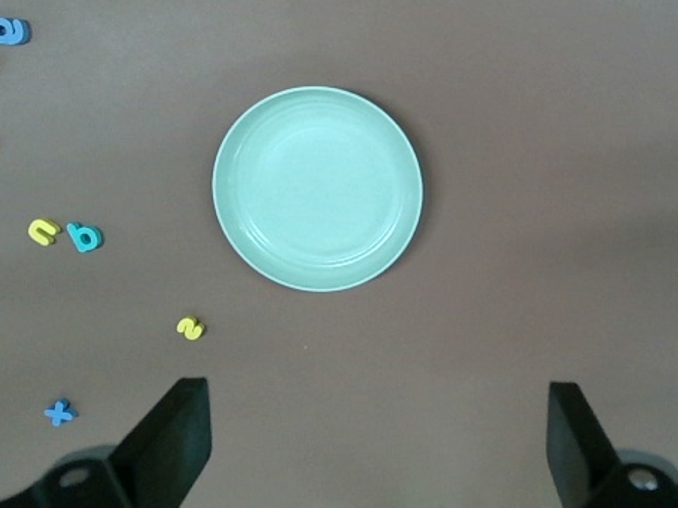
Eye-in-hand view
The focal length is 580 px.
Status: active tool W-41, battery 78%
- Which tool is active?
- W-41
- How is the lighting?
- The lighting is soft and fairly even, with faint shadows.
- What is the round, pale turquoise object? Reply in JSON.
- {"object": "plate"}
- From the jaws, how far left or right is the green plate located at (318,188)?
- left: 8.7 centimeters
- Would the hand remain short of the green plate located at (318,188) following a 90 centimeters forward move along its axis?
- no
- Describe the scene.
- A round plate lies on a plain grey-brown surface, with a few small blue and yellow letter-like pieces scattered to its left. Two black gripper fingers reach in from the bottom corners.
